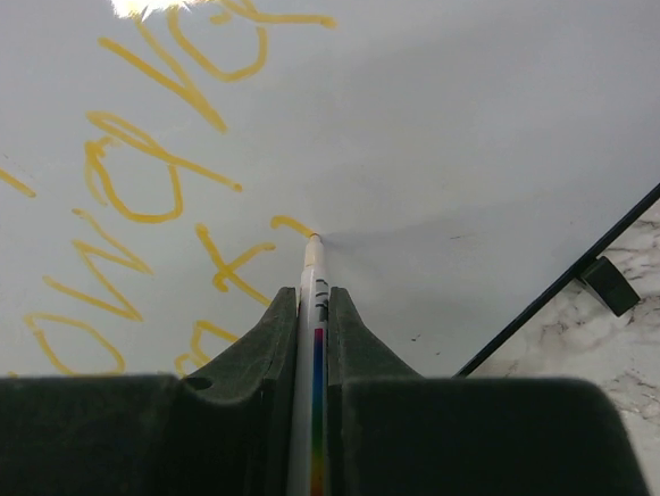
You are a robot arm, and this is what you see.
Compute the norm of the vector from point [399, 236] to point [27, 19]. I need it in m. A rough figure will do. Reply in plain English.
Looks like 0.16 m.
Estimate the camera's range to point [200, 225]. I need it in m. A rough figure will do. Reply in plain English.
Point [200, 225] sits about 0.18 m away.
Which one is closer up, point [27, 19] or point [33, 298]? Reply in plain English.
Looks like point [27, 19].
